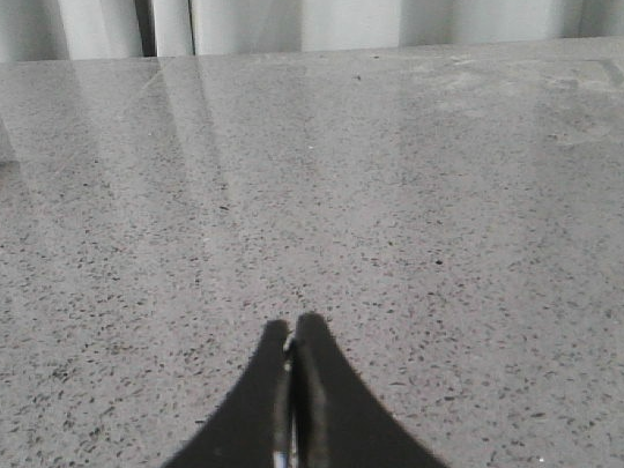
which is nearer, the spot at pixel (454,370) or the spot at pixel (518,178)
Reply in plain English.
Looking at the spot at pixel (454,370) and the spot at pixel (518,178), what sits nearer the lens is the spot at pixel (454,370).

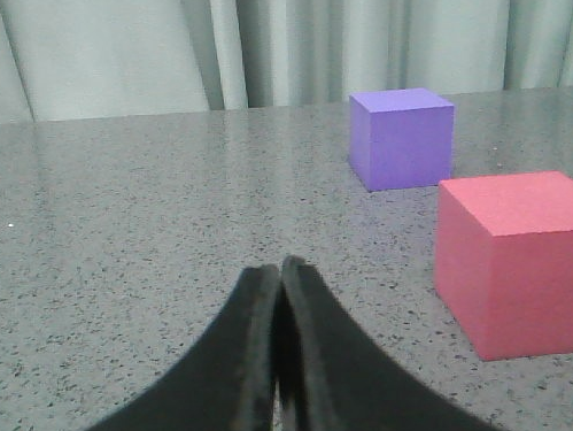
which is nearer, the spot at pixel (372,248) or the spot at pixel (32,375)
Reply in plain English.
Looking at the spot at pixel (372,248) and the spot at pixel (32,375), what sits nearer the lens is the spot at pixel (32,375).

